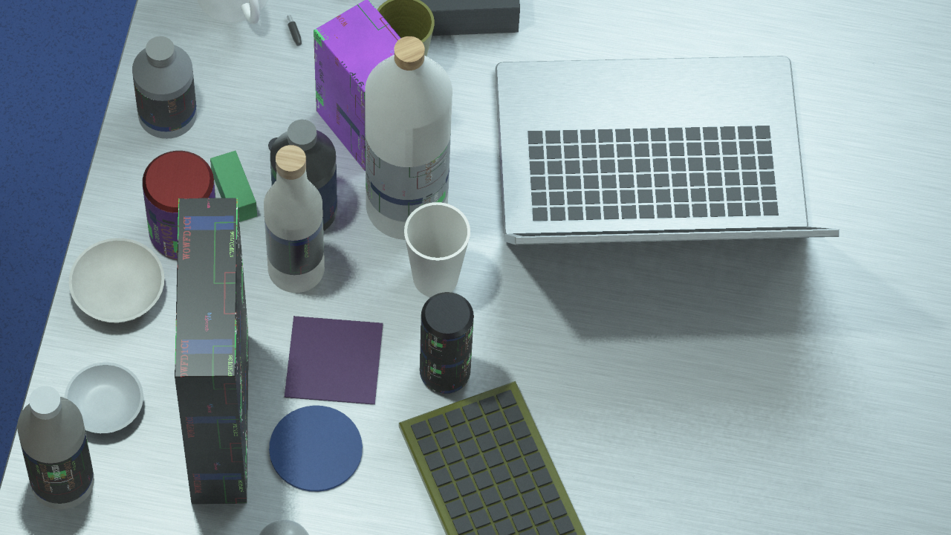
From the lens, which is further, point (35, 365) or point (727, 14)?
point (727, 14)

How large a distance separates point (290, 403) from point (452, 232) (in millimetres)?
245

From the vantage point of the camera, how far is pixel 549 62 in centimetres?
340.0

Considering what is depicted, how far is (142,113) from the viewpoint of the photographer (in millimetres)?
3329

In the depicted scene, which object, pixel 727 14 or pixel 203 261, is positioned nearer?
pixel 203 261

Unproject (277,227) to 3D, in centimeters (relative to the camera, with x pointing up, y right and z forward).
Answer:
(4.1, -20.1, 315.3)

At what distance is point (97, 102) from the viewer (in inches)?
172.34

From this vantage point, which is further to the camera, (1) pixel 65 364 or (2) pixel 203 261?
(1) pixel 65 364

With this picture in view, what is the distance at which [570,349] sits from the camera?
3.248m

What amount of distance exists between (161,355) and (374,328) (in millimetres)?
223

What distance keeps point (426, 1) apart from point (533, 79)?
0.144m

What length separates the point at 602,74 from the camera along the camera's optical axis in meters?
3.395

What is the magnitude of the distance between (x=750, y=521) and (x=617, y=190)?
39.9 cm

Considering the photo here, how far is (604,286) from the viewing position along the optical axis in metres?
3.285

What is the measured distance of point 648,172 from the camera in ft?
10.952

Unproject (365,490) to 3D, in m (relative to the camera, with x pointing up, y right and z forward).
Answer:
(-0.227, -0.113, 3.166)

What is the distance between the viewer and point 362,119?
3252 millimetres
